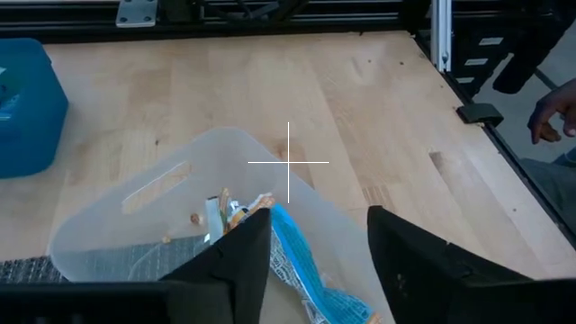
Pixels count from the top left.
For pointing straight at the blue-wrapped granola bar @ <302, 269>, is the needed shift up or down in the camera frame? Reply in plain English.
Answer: In the gripper's camera frame, the direction toward the blue-wrapped granola bar @ <302, 269> is down.
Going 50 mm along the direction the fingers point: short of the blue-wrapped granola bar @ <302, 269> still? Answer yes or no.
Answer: yes
